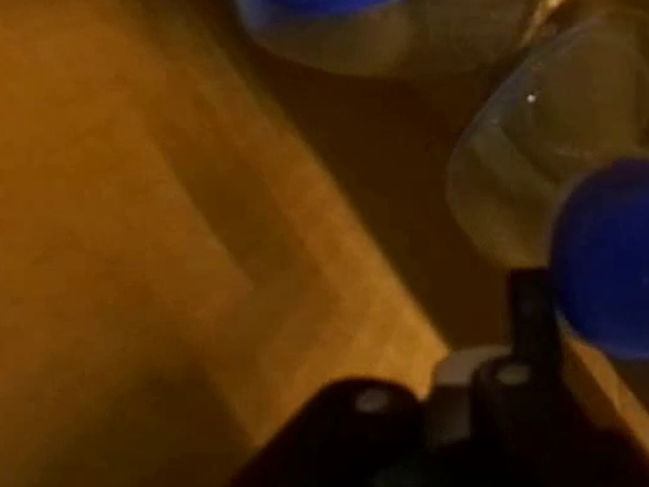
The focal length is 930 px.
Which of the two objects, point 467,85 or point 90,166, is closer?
point 90,166

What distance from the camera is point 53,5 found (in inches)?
7.10

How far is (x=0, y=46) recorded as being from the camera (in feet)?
0.516

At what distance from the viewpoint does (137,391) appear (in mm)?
119

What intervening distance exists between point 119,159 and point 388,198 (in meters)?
0.085

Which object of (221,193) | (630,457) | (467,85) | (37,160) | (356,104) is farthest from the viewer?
(467,85)

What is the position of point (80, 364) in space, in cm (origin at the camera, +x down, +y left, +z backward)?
(1.4, 2.7, -11.6)

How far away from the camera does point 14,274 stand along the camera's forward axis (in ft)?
0.396

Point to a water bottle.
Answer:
(631, 195)

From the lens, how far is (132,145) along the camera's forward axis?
162mm

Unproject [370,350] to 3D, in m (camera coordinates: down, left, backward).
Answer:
(0.019, -0.008, -0.165)

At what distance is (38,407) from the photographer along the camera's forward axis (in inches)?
4.22

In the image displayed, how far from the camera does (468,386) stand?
124 millimetres

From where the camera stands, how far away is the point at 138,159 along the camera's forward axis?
16.0 cm

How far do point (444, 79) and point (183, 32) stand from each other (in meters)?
0.119

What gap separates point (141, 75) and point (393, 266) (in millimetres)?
62

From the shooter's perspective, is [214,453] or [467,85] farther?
[467,85]

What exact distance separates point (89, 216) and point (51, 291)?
1.9 cm
